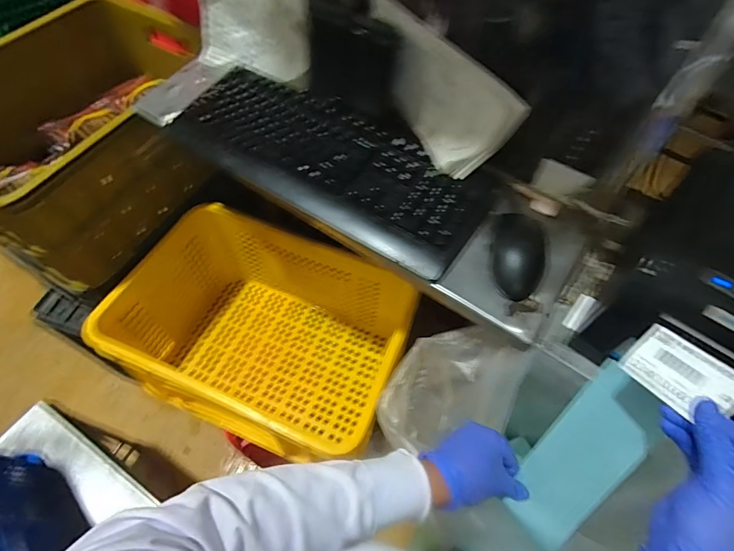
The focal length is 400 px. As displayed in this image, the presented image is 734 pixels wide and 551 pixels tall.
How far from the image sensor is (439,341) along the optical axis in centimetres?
53.3

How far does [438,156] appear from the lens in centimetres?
51.0

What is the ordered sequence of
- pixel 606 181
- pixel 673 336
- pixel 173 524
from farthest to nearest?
pixel 606 181 > pixel 673 336 > pixel 173 524

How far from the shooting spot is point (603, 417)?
0.401 meters

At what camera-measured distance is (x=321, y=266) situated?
85.7 cm

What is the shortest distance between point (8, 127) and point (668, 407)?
1.224m

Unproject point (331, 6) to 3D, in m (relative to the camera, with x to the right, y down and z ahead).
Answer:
(-0.047, -0.352, 0.529)

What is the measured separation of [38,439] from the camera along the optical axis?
35.05 inches

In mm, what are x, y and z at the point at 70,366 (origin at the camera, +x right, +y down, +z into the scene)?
(-1037, 316, 1409)

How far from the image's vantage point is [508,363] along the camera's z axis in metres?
0.471

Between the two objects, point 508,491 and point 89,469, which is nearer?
point 508,491

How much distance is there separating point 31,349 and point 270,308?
3.507 ft

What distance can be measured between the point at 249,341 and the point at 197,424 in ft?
2.058

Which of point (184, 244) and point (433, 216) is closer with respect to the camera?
point (433, 216)

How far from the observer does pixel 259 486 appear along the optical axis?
0.332 m

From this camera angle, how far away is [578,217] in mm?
503

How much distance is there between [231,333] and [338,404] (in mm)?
312

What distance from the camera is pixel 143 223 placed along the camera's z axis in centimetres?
80.1

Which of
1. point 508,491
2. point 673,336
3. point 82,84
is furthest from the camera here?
point 82,84

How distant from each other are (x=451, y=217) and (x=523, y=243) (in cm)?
8.6

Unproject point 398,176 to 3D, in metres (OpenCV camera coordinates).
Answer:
(0.039, -0.124, 0.507)

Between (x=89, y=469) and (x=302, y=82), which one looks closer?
(x=302, y=82)

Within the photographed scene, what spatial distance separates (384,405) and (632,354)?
29.0 cm
